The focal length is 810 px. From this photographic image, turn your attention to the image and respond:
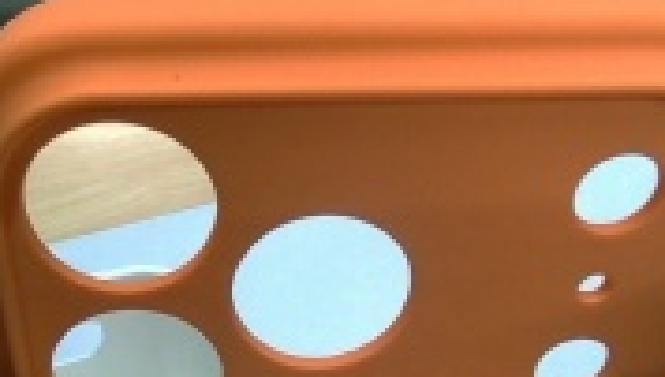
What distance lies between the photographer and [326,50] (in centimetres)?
6.1

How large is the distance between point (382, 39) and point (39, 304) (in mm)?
39

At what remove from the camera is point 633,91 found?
0.065m

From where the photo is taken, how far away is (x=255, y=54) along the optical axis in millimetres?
61

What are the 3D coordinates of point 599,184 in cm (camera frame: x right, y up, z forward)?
(14.0, 0.2, 44.7)

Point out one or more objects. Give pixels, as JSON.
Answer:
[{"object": "orange phone case", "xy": [356, 322]}]

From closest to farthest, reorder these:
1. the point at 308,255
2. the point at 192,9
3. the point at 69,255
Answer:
1. the point at 192,9
2. the point at 69,255
3. the point at 308,255

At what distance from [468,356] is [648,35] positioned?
32mm

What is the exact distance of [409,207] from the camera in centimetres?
6.7

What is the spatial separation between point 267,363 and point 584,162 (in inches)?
1.28

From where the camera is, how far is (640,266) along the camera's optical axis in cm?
7.3

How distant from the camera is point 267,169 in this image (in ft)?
0.209

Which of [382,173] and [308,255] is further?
[308,255]

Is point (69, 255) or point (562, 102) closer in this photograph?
point (562, 102)

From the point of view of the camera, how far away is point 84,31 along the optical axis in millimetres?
60

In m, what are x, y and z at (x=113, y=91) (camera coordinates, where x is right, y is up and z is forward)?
(-0.017, 0.007, 0.060)

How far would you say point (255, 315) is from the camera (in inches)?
13.77
